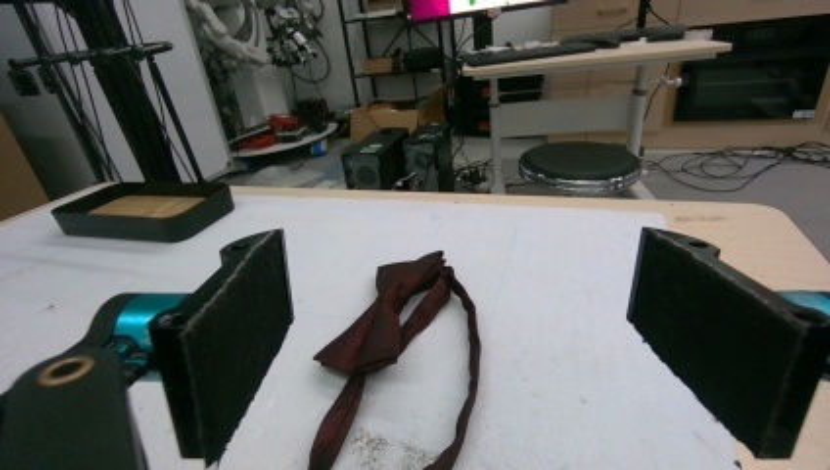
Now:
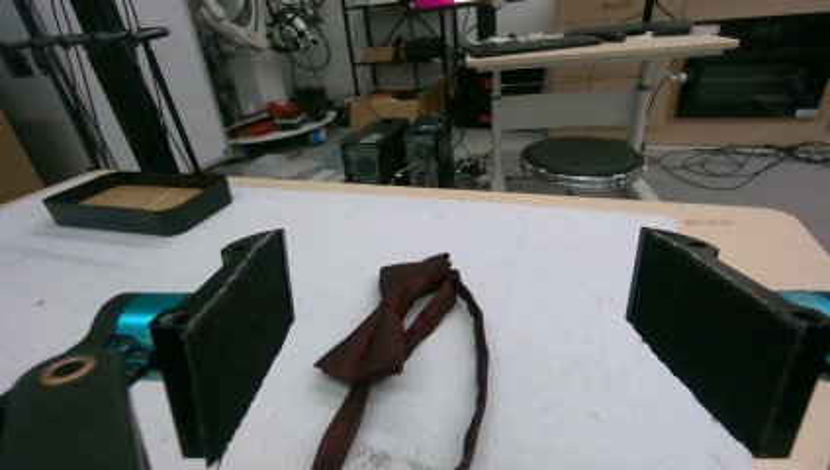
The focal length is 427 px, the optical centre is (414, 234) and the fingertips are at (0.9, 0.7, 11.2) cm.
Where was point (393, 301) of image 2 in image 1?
[389, 297]
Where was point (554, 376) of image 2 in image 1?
[545, 364]
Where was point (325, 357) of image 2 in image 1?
[324, 350]
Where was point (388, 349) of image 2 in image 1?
[384, 341]
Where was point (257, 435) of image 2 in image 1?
[259, 424]
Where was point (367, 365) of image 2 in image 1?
[363, 356]
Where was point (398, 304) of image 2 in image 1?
[394, 299]
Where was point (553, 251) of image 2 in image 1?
[545, 248]
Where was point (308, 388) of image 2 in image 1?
[307, 380]
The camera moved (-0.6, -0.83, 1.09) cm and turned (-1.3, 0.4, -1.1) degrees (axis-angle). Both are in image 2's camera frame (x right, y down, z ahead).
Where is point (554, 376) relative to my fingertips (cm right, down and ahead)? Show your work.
Same point in image 1: (545, 364)
Lens distortion: small
Without the rotation = (545, 364) rotated by (1.3, -0.4, 1.1) degrees = (538, 356)
Disparity in y = 356 - 376 = -20 px
Pixels from centre = 356 - 234 = 122 px
Depth = (focal length * move down - pixels from centre * move ahead) / disparity = (427 * (-0.83) - 122 * 1.09) / (-20) = (-354.41 - 132.98) / (-20) = -487.39 / (-20) = 24.4 cm
Right of the camera = (x - centre x) * depth / focal length = (554 - 414) * 24.4 / 427 = 8.0 cm
Down from the camera = (y - centre y) * depth / focal length = (376 - 234) * 24.4 / 427 = 8.1 cm
Offset = (right, down, depth) - fingertips = (8.0, 8.1, 24.4) - (0.9, 0.7, 11.2) = (7.1, 7.4, 13.2) cm
Between the fingers? no
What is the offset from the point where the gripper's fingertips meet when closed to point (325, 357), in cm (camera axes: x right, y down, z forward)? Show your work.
Same point in image 1: (324, 350)
Lens distortion: small
Without the rotation = (324, 350) rotated by (1.3, -0.4, 1.1) degrees = (319, 338)
Disparity in y = 338 - 357 = -19 px
Pixels from centre = 338 - 234 = 104 px
Depth = (focal length * move down - pixels from centre * move ahead) / disparity = (427 * (-0.83) - 104 * 1.09) / (-19) = (-354.41 - 113.36) / (-19) = -467.77 / (-19) = 24.6 cm
Right of the camera = (x - centre x) * depth / focal length = (325 - 414) * 24.6 / 427 = -5.1 cm
Down from the camera = (y - centre y) * depth / focal length = (357 - 234) * 24.6 / 427 = 7.1 cm
Offset = (right, down, depth) - fingertips = (-5.1, 7.1, 24.6) - (0.9, 0.7, 11.2) = (-6.0, 6.4, 13.4) cm
Between the fingers? no
